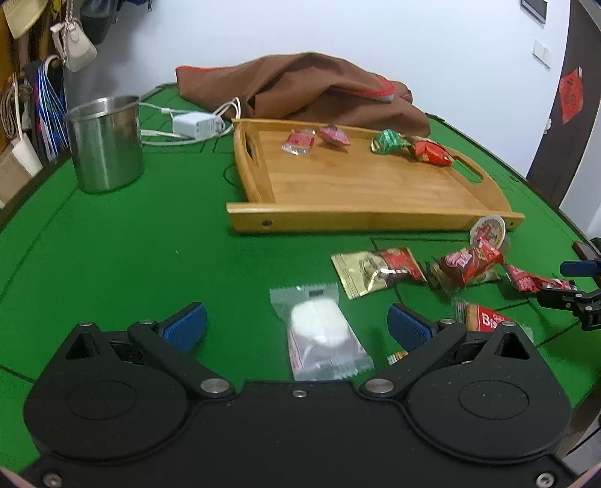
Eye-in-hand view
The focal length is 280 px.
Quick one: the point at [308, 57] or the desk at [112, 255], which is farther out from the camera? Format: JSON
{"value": "point at [308, 57]"}
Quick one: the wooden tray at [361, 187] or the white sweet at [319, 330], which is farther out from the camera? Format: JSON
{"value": "wooden tray"}
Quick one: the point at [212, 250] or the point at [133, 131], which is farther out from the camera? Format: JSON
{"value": "point at [133, 131]"}
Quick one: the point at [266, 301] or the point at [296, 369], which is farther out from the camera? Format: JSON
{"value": "point at [266, 301]"}
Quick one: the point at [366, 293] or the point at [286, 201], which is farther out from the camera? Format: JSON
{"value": "point at [286, 201]"}
